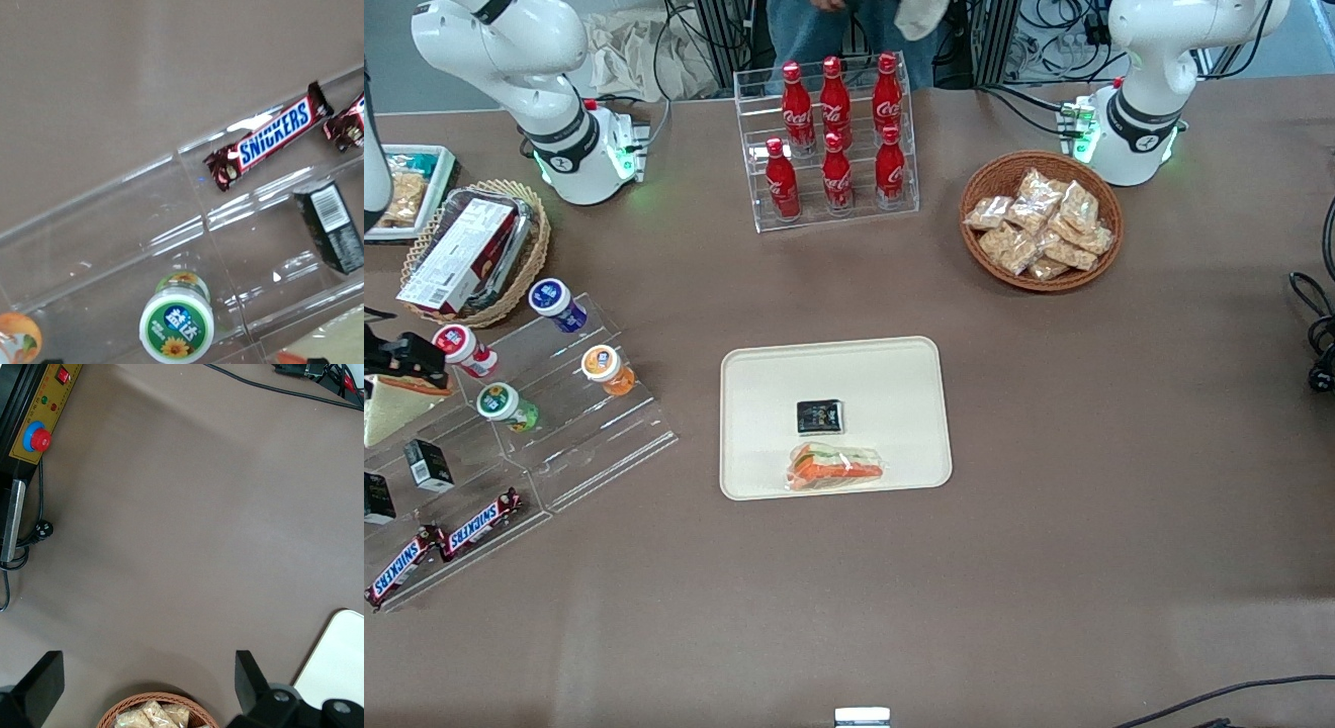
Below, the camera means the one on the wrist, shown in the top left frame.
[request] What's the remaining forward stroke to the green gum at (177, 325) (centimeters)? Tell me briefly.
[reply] 14.4 cm.
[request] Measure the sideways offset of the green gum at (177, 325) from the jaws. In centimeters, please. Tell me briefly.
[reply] I'd say 1.9 cm left.
